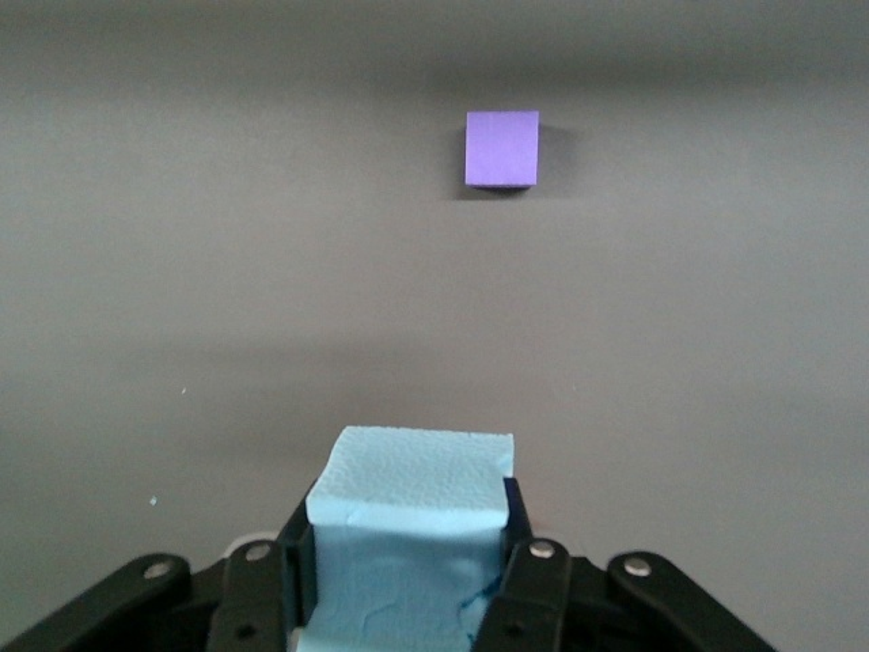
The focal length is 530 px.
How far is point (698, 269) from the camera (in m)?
0.503
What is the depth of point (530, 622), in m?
0.087
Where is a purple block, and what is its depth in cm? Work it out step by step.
Position in the image: (498, 136)
Endpoints: (502, 112), (502, 186)
Size in pixels = 186 − 112 = 74 px
Actual size ≈ 6.1 cm
Distance from the camera = focal length × actual size / size in pixels = 530 × 6.1 / 74 = 43.7 cm
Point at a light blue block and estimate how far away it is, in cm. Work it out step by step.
Position in the image: (409, 515)
Endpoints: (316, 538), (500, 548)
Size in pixels = √((500 − 316)² + (548 − 538)²) = 184 px
Actual size ≈ 4.6 cm
Distance from the camera = focal length × actual size / size in pixels = 530 × 4.6 / 184 = 13.2 cm
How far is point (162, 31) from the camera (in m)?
0.506
